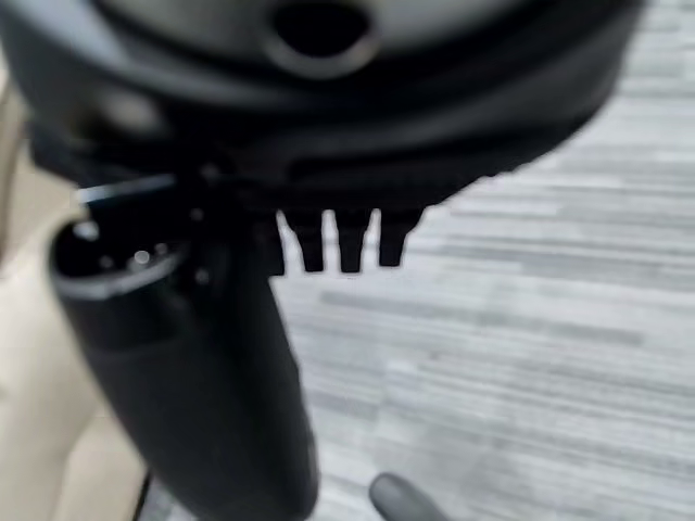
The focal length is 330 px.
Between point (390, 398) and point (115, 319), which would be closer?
point (115, 319)

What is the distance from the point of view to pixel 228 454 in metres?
0.090

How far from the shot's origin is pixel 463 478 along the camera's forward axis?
1.766ft

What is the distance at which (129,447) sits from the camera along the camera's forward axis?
0.519 m

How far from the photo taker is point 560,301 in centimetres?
59.2

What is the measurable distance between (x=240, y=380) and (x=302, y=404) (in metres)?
0.034

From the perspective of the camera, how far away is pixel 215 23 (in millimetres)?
40

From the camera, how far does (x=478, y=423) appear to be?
0.559 metres

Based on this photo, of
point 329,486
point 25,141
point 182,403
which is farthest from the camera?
point 329,486

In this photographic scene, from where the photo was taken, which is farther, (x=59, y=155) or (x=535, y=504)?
(x=535, y=504)

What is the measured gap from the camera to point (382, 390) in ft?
2.049

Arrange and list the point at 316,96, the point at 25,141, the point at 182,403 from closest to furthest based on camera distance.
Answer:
the point at 316,96 < the point at 182,403 < the point at 25,141

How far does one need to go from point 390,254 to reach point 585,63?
0.137 metres

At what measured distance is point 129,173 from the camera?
0.202 ft

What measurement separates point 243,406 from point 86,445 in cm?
54.3

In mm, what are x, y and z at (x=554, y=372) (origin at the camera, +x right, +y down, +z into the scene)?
(352, 171, 555)

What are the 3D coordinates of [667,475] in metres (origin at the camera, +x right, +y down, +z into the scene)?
(0.469, 0.299, 0.467)

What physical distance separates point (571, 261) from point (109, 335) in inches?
28.21

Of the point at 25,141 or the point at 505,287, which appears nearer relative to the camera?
the point at 25,141

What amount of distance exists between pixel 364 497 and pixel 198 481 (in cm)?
58.9

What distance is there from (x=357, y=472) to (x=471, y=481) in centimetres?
19.2

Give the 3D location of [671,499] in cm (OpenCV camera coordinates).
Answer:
(46.8, 32.8, 45.6)

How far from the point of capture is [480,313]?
0.623 meters
